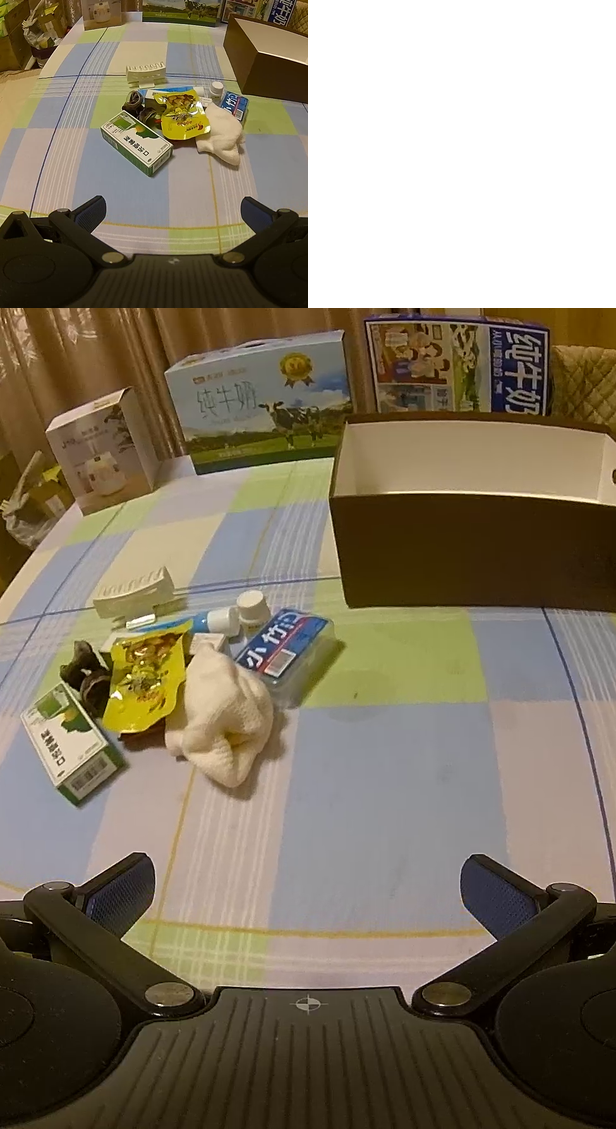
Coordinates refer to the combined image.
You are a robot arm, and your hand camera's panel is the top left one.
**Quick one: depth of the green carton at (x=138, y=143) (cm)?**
31.7 cm

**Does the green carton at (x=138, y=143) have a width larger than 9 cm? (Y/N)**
N

